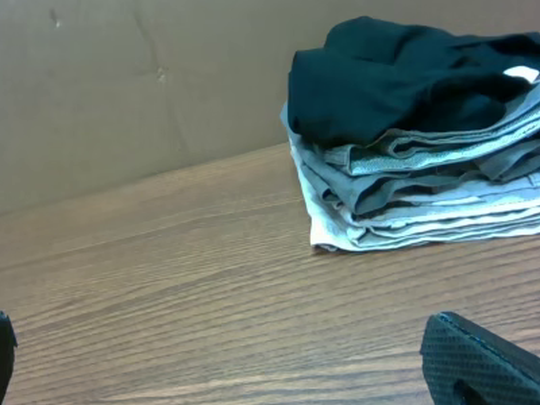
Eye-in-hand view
Query: By how much should the gripper move forward to bring its tips level with the black garment @ (393,76) in cm?
Result: 28.5
Query: lateral offset of the black garment @ (393,76) from the gripper fingers in cm?
Result: 14.1 to the right
